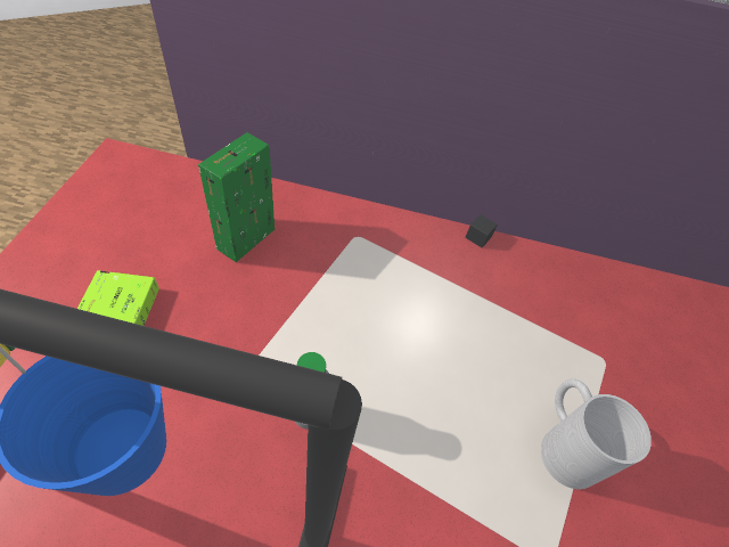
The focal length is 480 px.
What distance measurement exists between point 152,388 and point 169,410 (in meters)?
0.312

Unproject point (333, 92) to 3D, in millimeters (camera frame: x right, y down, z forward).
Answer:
(-63, -362, 960)

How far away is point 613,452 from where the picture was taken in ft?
1.850

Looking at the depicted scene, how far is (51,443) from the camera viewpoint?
296 mm

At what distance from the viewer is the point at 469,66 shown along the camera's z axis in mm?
857

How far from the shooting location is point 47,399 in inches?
11.44

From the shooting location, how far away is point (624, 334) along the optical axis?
28.15 inches

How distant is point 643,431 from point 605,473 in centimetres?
6.1

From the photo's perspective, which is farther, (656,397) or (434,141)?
(434,141)

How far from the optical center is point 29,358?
23.52 inches

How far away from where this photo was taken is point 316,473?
10.32 inches

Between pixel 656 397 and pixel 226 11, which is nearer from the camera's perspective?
pixel 656 397

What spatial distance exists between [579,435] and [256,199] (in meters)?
0.498

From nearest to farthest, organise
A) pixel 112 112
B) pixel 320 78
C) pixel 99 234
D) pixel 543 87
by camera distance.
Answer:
pixel 99 234 < pixel 543 87 < pixel 320 78 < pixel 112 112

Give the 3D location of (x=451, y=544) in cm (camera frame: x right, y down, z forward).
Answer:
(9.5, 29.5, 52.3)

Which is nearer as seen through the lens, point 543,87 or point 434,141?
point 543,87

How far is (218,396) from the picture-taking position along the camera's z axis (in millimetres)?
202

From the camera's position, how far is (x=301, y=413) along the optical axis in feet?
0.650

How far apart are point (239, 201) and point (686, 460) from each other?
66.6cm

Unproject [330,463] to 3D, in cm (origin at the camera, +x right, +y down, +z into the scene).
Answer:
(-1.7, 9.5, 24.1)

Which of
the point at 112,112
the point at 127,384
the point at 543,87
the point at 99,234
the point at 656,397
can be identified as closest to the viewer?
the point at 127,384

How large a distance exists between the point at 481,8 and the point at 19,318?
804 millimetres
